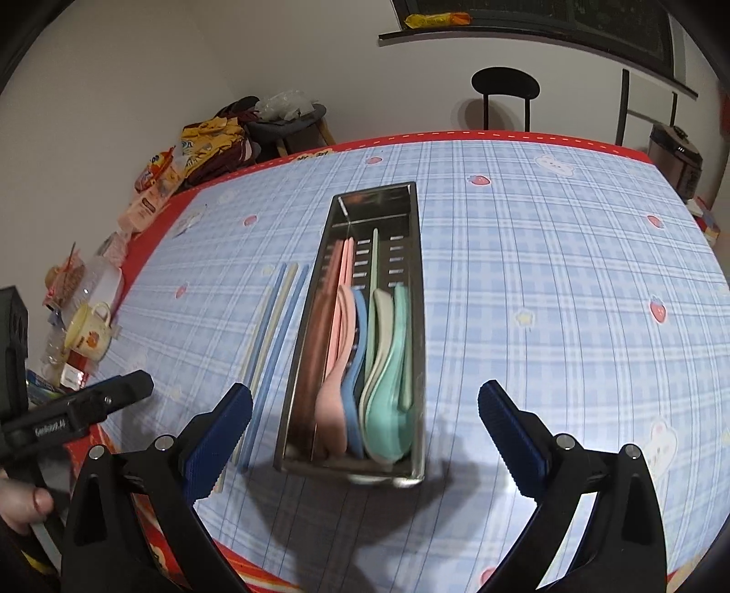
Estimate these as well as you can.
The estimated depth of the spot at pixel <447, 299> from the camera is 240 millimeters.
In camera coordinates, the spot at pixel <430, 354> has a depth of 216 millimeters.
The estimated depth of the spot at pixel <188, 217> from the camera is 530 millimeters.
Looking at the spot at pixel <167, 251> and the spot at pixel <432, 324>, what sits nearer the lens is the spot at pixel <432, 324>.
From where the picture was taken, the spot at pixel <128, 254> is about 586 millimeters away.
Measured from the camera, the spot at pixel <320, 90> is 955 millimeters away.
